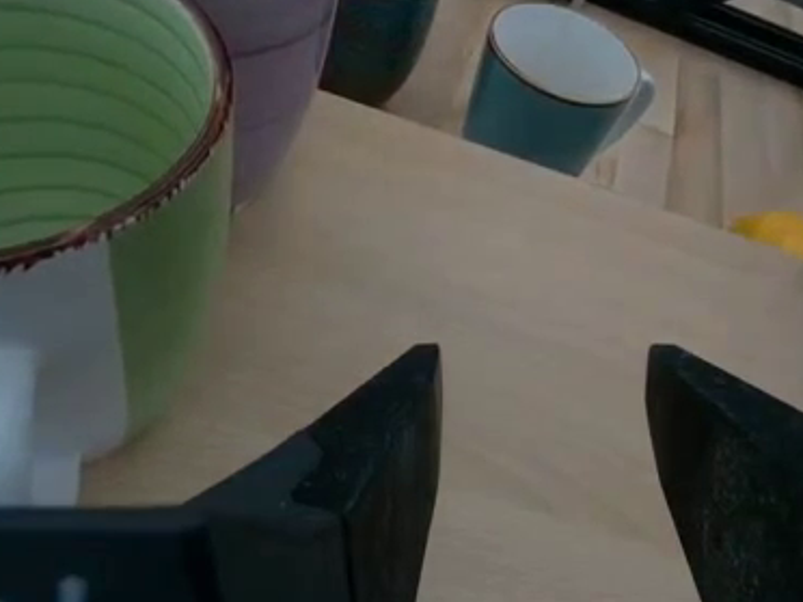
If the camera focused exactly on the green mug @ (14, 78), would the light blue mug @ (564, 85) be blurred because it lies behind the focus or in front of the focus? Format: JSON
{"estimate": "behind the focus"}
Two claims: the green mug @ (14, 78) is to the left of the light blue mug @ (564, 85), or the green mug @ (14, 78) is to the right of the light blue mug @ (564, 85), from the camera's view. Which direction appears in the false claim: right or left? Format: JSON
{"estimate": "right"}
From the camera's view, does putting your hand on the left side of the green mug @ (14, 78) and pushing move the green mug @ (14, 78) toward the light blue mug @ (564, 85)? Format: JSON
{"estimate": "yes"}
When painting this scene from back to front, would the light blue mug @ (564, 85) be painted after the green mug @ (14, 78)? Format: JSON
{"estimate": "no"}
